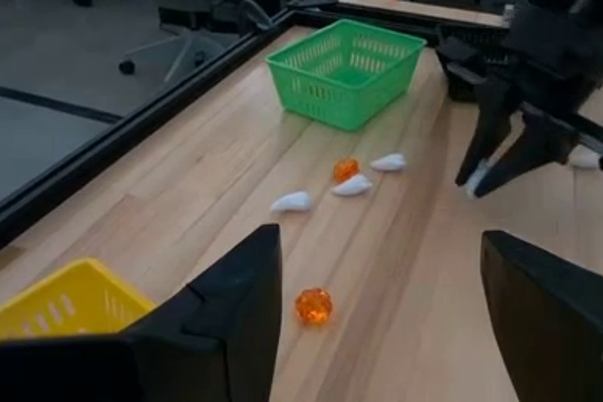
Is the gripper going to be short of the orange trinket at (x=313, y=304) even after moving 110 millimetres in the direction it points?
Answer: Yes.
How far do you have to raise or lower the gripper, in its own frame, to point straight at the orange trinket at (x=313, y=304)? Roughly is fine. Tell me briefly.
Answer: It's 13 centimetres down.
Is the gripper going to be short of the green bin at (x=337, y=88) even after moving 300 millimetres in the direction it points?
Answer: Yes.
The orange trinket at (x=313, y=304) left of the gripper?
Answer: Yes.
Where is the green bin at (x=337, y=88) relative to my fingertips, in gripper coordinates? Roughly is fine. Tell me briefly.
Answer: You'd move 4 centimetres left, 3 centimetres down and 37 centimetres forward.
